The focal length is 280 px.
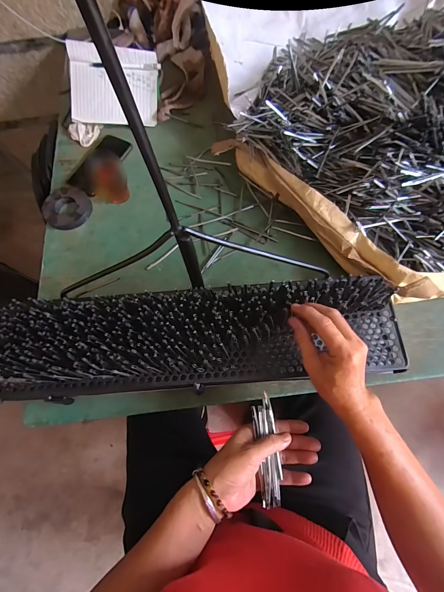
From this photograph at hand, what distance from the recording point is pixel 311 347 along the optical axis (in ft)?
1.086

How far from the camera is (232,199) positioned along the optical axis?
601 millimetres

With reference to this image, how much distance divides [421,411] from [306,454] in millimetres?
931

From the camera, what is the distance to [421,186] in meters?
0.460

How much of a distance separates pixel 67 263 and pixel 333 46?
2.282 ft

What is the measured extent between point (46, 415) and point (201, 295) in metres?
0.329

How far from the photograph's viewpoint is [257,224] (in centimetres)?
57.0

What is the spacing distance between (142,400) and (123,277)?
0.230 metres

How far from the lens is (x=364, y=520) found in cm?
42.7

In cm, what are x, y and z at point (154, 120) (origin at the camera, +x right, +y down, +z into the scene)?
(-16.2, -42.3, 67.3)

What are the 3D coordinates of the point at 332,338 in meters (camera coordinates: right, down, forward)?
(0.119, 0.046, 0.300)

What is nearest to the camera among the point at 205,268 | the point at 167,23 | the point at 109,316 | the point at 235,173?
the point at 109,316

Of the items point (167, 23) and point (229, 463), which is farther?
point (167, 23)

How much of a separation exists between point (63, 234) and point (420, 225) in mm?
682

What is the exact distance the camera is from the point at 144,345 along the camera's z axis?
1.196 ft

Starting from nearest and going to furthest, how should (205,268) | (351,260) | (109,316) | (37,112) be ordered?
(109,316) → (351,260) → (205,268) → (37,112)

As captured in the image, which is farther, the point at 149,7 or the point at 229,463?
the point at 149,7

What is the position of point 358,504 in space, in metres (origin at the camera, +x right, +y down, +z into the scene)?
(0.212, 0.323, 0.432)

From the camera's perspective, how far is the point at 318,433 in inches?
19.08

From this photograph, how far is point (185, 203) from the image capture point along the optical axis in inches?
23.41

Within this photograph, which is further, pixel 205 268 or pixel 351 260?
pixel 205 268

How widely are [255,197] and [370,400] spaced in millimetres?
440

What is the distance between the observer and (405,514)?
11.45 inches
